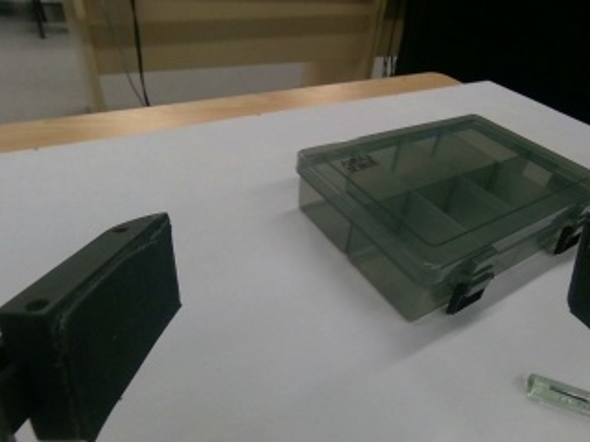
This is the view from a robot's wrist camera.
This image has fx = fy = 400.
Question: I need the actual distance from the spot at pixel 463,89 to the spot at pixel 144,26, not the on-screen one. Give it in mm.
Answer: 1205

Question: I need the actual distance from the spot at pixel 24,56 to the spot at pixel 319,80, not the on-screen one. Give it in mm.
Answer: 1733

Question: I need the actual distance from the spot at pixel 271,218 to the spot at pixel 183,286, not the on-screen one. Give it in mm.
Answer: 83

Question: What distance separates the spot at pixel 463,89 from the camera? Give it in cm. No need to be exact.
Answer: 56

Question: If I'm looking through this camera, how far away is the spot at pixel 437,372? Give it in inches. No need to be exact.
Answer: 8

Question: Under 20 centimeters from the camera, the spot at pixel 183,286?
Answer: no

